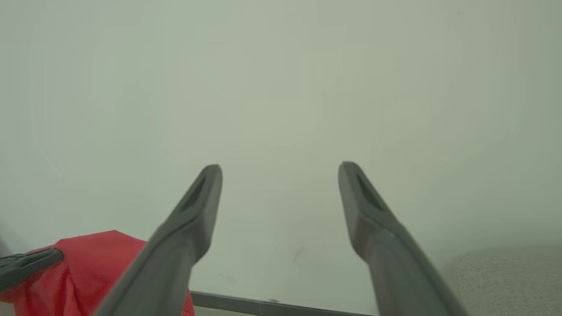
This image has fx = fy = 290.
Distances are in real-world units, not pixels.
**distance the point at (221,281) and the point at (266,283)
Tell me briefly.**
Looks like 10.7 cm.

**From the camera, how far is the point at (221,281)? Tell me briefly.**
63.2 cm from the camera.

**Can you tell me whether the point at (484,126) or the point at (266,283) is closer to the camera? Tell me briefly.**
The point at (484,126).

**Along the viewing direction, how far away is the point at (61,118)? Tell me briefly.**
Maybe 54.9 cm.

